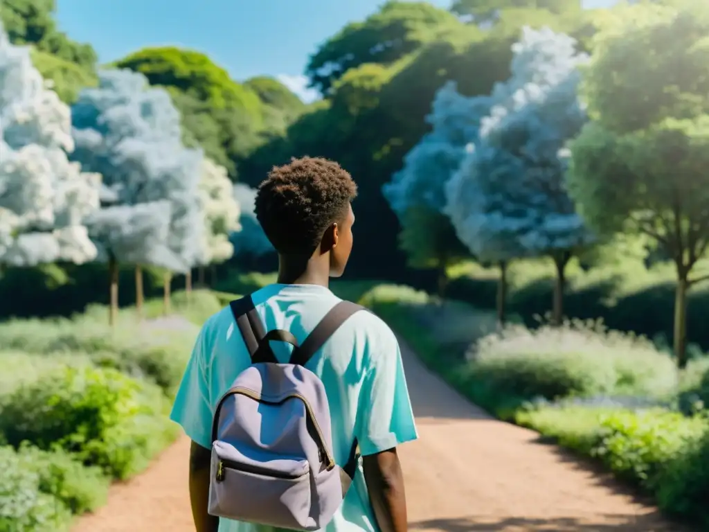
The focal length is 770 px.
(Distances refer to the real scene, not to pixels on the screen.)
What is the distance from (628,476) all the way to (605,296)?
514 inches

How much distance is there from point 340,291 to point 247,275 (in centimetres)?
630

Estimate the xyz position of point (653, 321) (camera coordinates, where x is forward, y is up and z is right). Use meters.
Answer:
(17.95, -1.29, 6.99)

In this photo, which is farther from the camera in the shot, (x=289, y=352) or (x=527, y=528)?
(x=527, y=528)

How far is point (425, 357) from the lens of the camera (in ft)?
55.3

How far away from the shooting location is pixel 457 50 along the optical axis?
33688 mm

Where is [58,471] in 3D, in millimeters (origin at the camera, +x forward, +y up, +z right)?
(6055, -1619, -2335)

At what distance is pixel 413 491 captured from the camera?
657 centimetres

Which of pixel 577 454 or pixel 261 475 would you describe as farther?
pixel 577 454

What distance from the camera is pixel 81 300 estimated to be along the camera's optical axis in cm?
2895

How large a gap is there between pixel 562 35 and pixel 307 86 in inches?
1394

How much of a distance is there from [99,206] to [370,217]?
72.6ft

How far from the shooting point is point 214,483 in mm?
1777

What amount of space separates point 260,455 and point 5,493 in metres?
4.15

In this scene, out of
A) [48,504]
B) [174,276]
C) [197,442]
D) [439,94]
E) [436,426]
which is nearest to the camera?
[197,442]

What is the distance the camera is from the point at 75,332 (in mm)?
14211

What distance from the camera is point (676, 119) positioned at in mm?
10320

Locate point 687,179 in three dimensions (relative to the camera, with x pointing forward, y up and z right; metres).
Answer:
(10.25, 1.15, 4.44)

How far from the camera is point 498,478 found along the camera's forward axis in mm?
7102

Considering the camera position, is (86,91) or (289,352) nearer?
(289,352)

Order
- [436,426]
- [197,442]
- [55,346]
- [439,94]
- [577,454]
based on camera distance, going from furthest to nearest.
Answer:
1. [439,94]
2. [55,346]
3. [436,426]
4. [577,454]
5. [197,442]

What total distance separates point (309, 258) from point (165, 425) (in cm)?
715

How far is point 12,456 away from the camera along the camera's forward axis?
5910mm
